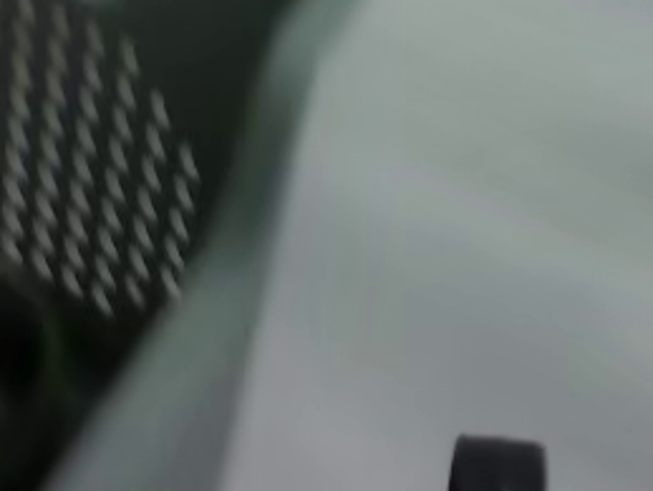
1. Which has the lower depth value, the point at (x=533, y=273) or the point at (x=271, y=3)?
The point at (x=271, y=3)
2. Which has the lower depth value, the point at (x=195, y=439) or the point at (x=490, y=431)?
The point at (x=195, y=439)
3. Which has the lower depth value, the point at (x=523, y=222) or the point at (x=112, y=353)?
The point at (x=112, y=353)
4. Not the pixel distance, the real one: how far is the point at (x=533, y=273) from the point at (x=112, y=353) (cm)? Round it.
15 cm
